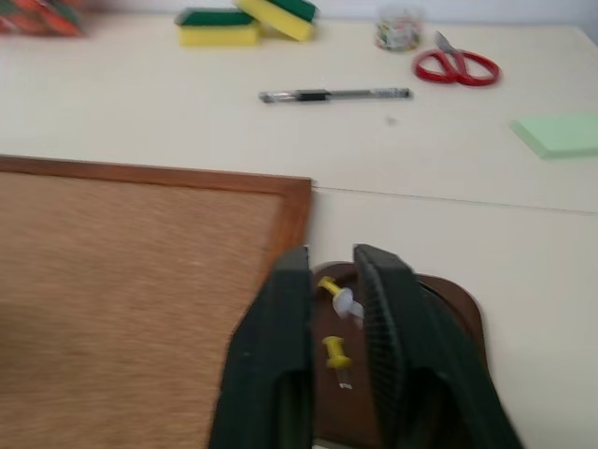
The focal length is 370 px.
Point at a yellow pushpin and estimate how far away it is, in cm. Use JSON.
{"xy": [343, 303], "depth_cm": 17.9}
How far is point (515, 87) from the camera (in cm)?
37.7
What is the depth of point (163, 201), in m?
0.241
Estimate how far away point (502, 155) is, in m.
0.291
